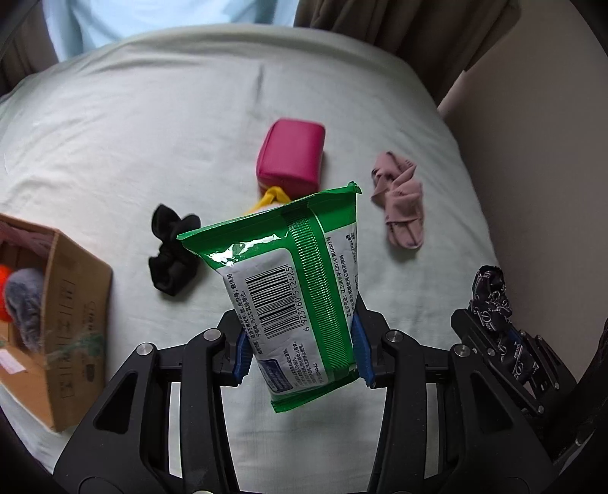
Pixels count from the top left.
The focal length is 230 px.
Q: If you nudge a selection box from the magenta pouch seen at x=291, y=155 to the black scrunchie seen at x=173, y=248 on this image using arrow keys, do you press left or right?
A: Left
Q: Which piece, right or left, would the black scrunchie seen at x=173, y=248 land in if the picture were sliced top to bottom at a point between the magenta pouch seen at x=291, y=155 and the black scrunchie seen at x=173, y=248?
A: Left
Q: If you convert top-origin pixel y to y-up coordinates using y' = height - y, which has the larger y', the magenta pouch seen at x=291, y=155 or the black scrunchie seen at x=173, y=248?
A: The magenta pouch
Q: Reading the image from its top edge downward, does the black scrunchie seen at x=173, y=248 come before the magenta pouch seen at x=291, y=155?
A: No
